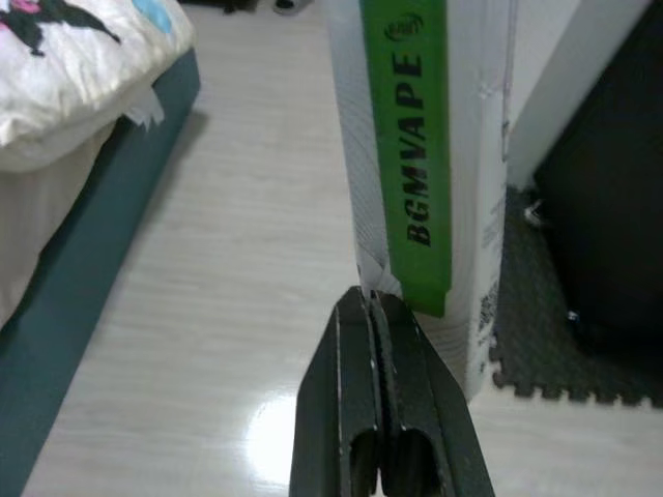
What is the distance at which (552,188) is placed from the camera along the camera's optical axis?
0.96 m

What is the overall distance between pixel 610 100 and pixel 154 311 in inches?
39.39

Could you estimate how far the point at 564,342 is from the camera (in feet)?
2.73

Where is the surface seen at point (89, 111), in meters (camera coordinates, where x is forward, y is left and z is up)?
(0.601, 0.348, 0.190)

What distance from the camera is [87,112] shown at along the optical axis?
0.60 metres

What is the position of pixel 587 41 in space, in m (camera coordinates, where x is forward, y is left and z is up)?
(0.856, -0.524, 0.413)

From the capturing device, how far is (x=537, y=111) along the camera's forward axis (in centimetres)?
93.9

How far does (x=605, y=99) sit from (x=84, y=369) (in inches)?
44.47

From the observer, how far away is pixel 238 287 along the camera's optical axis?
2.820ft

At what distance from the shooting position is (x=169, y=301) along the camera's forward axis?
0.85 metres

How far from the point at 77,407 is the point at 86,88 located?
52.2 centimetres

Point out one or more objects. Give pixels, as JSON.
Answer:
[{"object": "green stripe reading BGMVAPE", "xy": [420, 155]}]

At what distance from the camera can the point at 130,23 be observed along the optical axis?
2.489 feet

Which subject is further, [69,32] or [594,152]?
[594,152]

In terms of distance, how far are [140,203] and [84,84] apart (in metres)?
0.36

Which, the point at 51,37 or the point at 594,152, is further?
the point at 594,152

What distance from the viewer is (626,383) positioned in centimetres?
80.6
